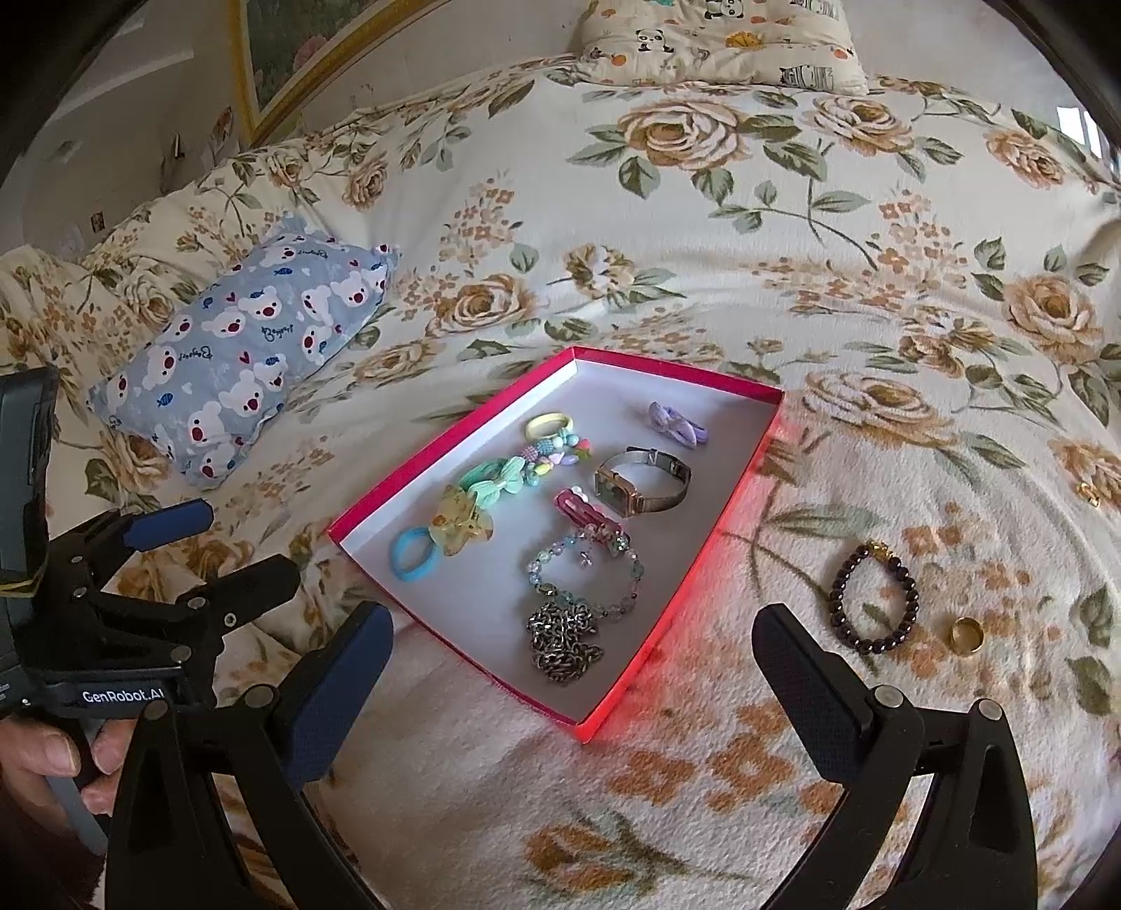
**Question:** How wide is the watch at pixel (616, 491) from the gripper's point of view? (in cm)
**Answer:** 7 centimetres

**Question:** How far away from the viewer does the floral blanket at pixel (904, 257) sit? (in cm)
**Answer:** 37 centimetres

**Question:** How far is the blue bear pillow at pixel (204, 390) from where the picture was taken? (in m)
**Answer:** 0.45 metres

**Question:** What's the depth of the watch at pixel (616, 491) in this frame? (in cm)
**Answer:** 27 centimetres

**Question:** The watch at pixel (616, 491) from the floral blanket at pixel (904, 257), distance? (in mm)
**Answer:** 504 millimetres

